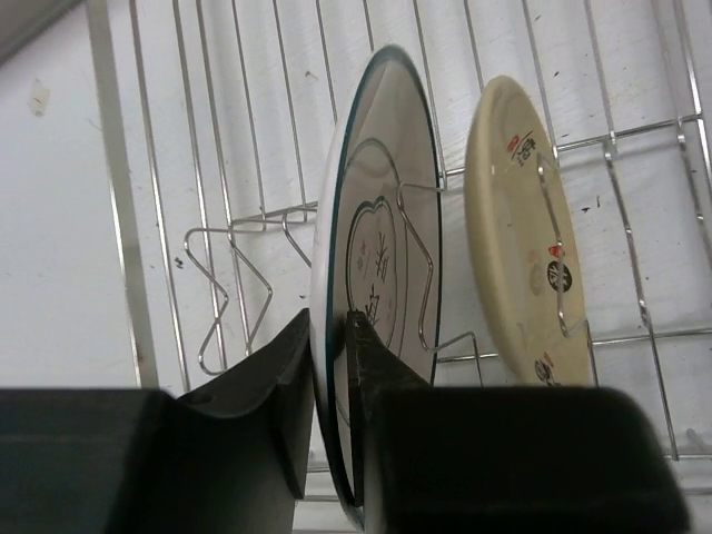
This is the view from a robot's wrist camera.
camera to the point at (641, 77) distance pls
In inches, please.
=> Approx. 9.7 in.
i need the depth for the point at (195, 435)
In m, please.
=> Approx. 0.043 m.
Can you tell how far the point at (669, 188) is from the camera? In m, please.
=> Approx. 0.243 m.
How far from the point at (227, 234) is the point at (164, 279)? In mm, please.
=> Approx. 69 mm.
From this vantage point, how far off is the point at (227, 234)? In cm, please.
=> Approx. 33.0 cm.
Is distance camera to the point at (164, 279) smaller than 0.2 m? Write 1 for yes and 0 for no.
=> 0
